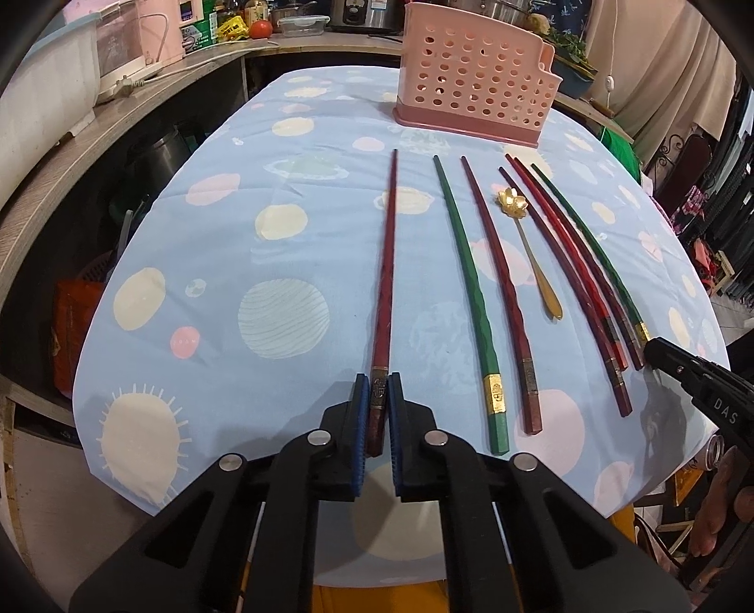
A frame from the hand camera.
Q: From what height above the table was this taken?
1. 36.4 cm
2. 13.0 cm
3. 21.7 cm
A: 2
